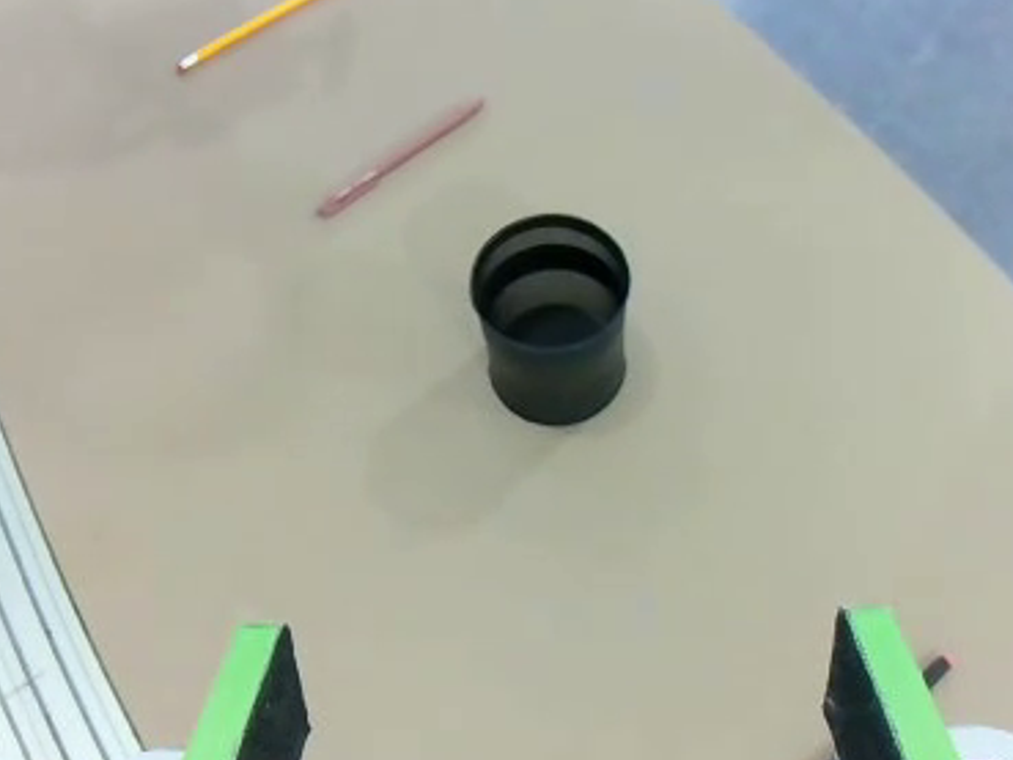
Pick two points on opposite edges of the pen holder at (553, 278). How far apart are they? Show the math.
True size ≈ 11.8 cm
Edge pixels: (550, 215), (550, 423)
Size in pixels = 423 − 215 = 208 px
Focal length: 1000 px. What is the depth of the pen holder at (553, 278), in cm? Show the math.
Distance = focal length × true size / size in pixels = 1000 × 11.8 / 208 = 56.7 cm
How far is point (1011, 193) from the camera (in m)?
1.786
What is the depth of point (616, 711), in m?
0.506
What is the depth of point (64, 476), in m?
0.581
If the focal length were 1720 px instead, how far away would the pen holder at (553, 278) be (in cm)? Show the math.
Distance = focal length × true size / size in pixels = 1720 × 11.8 / 208 = 97.6 cm
